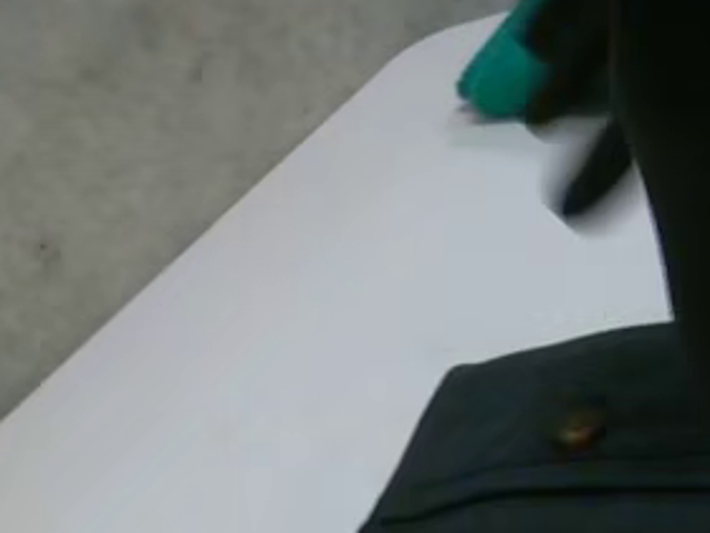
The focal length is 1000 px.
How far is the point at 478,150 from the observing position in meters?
0.668

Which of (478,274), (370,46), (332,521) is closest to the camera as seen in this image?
(332,521)

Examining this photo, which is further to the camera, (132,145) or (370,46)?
(370,46)

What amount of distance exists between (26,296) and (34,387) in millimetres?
68

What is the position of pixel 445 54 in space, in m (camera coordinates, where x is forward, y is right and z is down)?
(0.895, 0.075, -0.181)

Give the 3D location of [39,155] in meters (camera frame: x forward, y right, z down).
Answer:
(0.719, -0.234, -0.083)

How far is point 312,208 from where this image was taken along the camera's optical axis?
0.736 meters

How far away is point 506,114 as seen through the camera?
679 millimetres

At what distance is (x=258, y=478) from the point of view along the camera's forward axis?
0.456 m

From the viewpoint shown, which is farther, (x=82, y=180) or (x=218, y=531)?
(x=82, y=180)

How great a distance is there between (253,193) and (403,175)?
187mm

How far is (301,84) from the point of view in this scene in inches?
35.38

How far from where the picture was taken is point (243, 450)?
48.4cm

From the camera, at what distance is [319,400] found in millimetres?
491

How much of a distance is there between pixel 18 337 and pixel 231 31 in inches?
12.57

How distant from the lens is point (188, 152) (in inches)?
31.96

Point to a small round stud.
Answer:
[574, 425]

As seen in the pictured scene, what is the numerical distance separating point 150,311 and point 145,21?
0.237 metres
